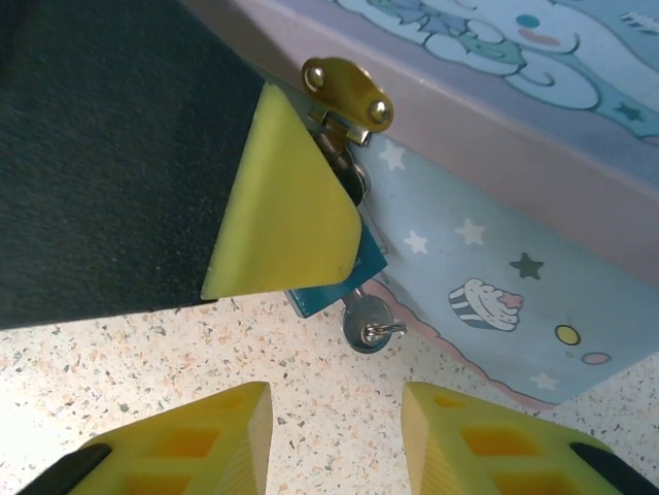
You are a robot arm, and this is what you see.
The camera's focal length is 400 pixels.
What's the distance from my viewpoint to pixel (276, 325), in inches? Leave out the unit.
7.8

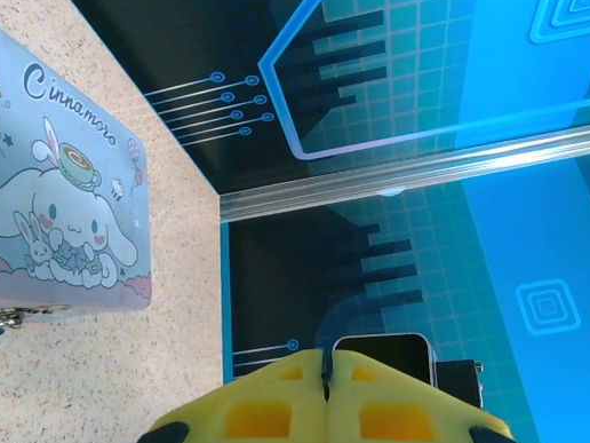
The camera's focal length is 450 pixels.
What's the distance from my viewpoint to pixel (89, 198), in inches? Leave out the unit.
10.5

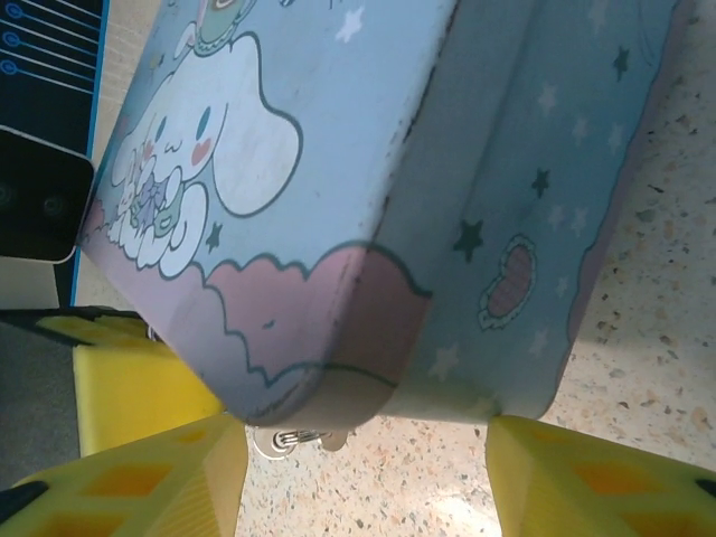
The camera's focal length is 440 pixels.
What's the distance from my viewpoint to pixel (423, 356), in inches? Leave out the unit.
2.7

